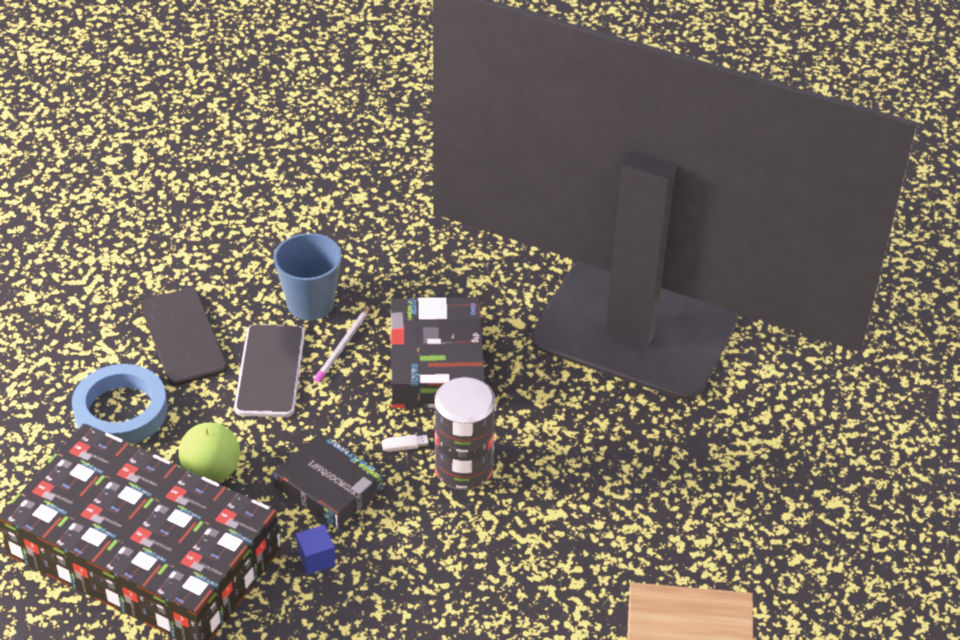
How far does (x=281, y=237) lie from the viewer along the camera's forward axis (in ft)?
7.681

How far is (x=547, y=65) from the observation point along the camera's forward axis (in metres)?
2.011

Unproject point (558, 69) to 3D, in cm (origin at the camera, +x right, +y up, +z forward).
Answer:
(8.6, 27.5, 200.8)

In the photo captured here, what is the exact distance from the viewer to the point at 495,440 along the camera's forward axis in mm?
2109

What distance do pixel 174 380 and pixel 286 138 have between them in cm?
46.3

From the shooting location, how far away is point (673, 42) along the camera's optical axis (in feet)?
8.671

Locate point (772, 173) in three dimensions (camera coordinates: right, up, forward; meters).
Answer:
(0.316, 0.158, 1.977)

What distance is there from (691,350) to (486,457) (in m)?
0.322

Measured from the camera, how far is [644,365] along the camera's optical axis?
2.183 metres

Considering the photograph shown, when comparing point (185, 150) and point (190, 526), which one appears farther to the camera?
point (185, 150)

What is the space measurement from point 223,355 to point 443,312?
0.879 feet

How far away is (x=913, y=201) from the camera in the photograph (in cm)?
241.1

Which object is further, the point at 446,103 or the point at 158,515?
the point at 446,103

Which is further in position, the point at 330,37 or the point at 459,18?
the point at 330,37

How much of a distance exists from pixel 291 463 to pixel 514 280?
413 mm

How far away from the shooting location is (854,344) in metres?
2.092

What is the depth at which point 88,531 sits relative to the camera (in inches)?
75.54
